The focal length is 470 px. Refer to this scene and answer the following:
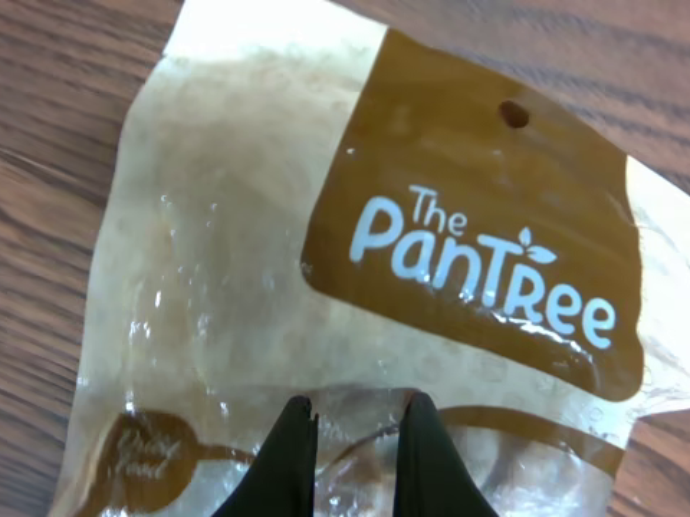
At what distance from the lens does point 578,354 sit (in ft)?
0.354

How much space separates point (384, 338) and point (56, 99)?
9.5cm

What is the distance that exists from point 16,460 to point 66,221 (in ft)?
0.199

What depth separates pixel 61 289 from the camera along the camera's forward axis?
111 mm

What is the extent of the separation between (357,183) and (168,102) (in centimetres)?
4.7

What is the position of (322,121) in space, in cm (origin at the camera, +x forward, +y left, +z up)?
(10.6, 0.5, 3.1)

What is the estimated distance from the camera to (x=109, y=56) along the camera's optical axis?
0.110 m

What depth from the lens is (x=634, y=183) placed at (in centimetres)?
12.0

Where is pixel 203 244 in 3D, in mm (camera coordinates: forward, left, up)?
(103, 32, 3)

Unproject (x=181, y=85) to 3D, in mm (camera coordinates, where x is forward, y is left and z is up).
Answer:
(106, 38, 40)

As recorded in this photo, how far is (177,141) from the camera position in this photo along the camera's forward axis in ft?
0.344

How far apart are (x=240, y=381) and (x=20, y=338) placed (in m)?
0.057

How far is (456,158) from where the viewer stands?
109 mm

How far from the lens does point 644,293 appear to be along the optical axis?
0.380ft

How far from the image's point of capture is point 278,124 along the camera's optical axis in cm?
10.5

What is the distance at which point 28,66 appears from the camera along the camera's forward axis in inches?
4.23

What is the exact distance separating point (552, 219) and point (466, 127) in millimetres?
29

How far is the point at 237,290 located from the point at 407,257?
3.8 cm
